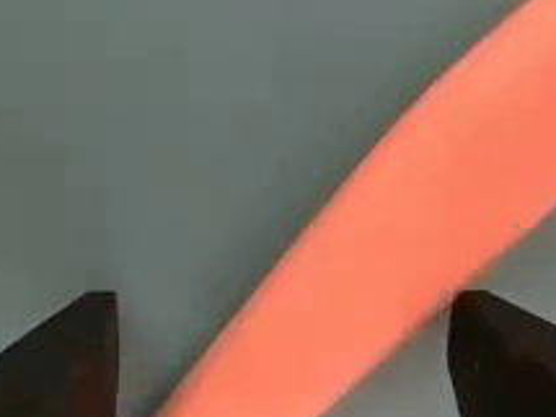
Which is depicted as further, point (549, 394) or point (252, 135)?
point (252, 135)

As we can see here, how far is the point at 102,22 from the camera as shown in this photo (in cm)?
9.7

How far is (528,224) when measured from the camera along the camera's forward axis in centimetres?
10.5

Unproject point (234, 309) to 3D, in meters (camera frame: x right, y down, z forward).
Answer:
(-0.006, 0.014, 0.116)

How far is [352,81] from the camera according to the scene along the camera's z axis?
103 millimetres

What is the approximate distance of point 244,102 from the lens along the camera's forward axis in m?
0.103

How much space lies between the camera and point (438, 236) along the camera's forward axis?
0.106m

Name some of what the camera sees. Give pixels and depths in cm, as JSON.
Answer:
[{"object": "light orange fork handle", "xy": [399, 293], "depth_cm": 11.0}]

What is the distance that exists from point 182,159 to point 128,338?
28 mm

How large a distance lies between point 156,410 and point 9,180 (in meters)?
0.041

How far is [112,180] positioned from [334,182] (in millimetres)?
28

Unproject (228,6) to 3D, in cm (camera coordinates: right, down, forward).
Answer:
(-0.6, -2.4, 9.8)

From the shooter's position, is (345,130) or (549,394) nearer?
(549,394)

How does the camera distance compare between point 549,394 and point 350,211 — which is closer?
point 549,394

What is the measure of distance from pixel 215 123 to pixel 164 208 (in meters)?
0.013

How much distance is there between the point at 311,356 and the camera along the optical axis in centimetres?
11.3

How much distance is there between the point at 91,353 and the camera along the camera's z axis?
87 millimetres

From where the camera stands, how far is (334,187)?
10.9 cm
